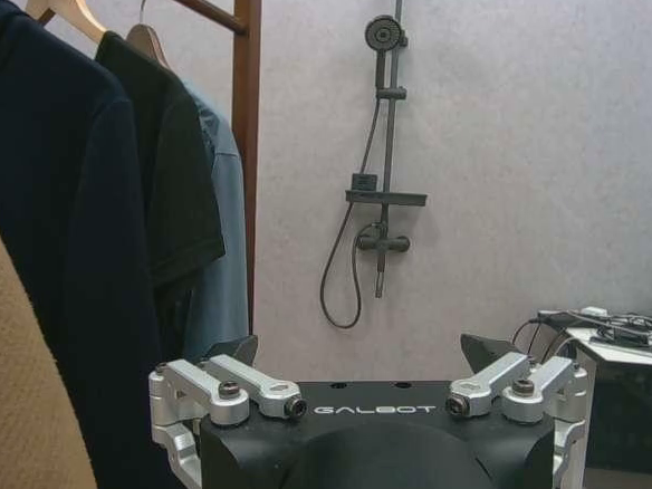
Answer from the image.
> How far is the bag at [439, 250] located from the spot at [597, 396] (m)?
can't see any bag
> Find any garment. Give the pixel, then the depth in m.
[218, 248], 0.46 metres
